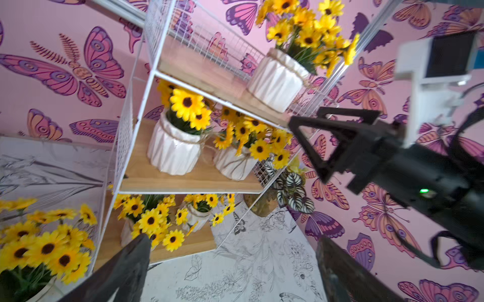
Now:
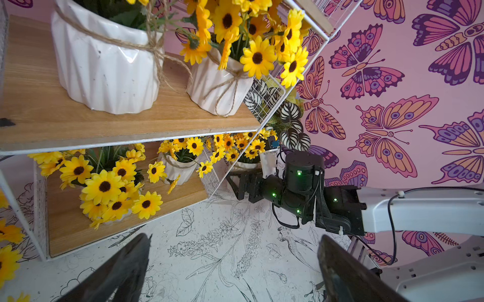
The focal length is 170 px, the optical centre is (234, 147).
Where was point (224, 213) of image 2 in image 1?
[228, 266]
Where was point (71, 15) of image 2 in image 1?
[168, 130]
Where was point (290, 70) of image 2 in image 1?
[279, 159]
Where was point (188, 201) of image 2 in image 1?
[198, 248]
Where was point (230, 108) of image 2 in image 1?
[241, 176]
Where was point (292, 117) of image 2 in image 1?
[296, 184]
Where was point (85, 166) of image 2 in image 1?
[139, 204]
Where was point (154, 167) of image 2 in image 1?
[180, 212]
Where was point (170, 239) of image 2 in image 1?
[179, 281]
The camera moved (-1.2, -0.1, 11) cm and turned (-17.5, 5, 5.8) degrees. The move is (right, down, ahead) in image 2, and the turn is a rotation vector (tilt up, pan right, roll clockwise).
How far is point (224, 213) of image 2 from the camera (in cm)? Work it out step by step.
In image 1: (228, 266)
Lens distortion: small, but non-square pixels can throw off triangulation
Estimated depth ≈ 45.0 cm
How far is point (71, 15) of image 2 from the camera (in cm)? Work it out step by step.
In image 1: (168, 130)
Lens distortion: small, but non-square pixels can throw off triangulation
Estimated depth ≈ 12.1 cm
